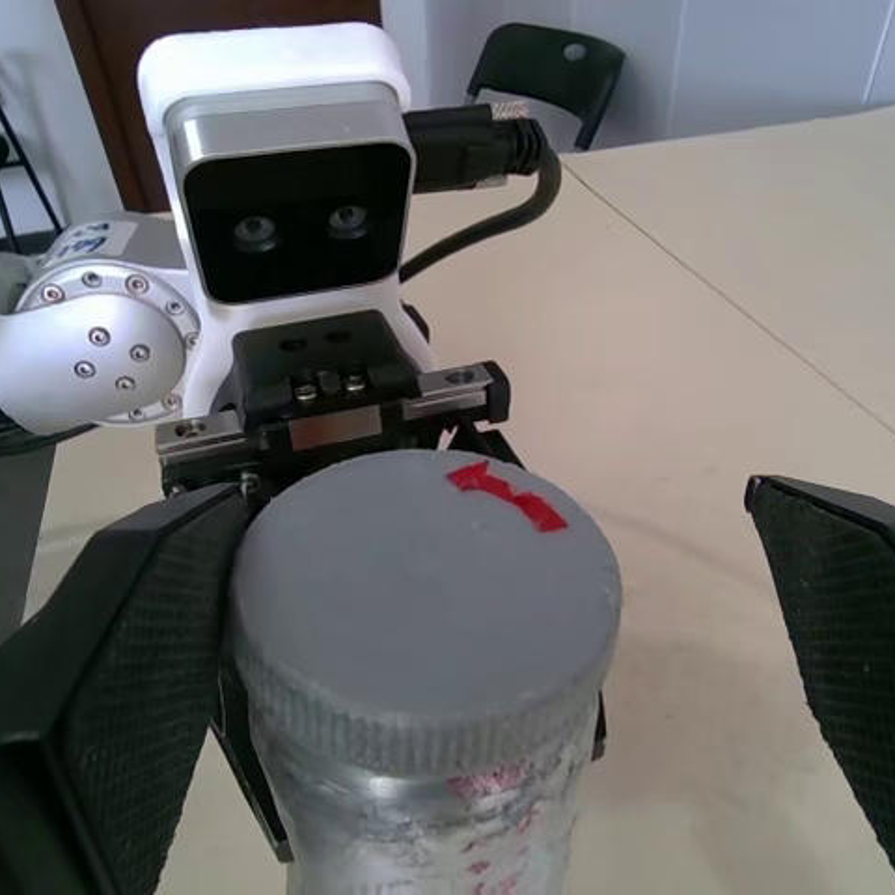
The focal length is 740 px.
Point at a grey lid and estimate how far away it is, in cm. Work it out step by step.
Position in the image: (422, 633)
Edge pixels: (234, 612), (619, 612)
Size in the image = 619 − 234 = 385 px
True size ≈ 4.4 cm
Distance from the camera = focal length × true size ÷ size in the image = 740 × 4.4 ÷ 385 = 8.5 cm
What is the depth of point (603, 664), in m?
0.079
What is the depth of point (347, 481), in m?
0.100
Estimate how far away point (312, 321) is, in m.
0.162
